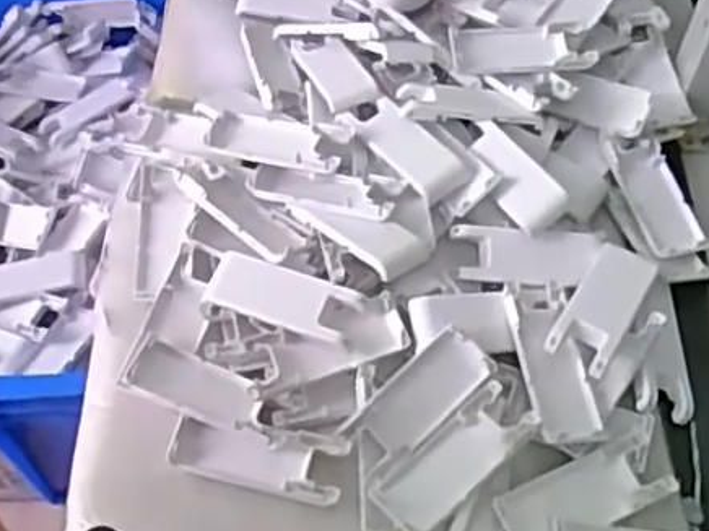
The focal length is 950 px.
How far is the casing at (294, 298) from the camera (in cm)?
61.0
